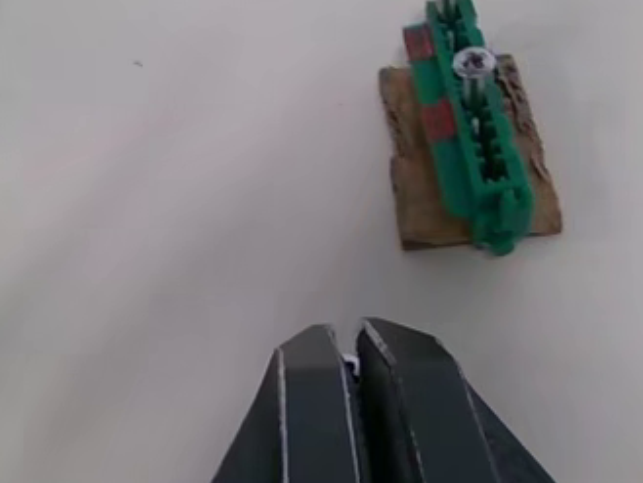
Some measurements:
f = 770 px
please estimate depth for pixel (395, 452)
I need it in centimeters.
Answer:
7.0
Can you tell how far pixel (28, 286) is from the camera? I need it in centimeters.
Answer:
13.5
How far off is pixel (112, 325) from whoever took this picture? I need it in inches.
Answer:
5.1
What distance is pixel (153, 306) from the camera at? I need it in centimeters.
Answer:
13.1
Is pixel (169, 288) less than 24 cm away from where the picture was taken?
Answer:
Yes.
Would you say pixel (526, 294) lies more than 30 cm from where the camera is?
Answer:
No.
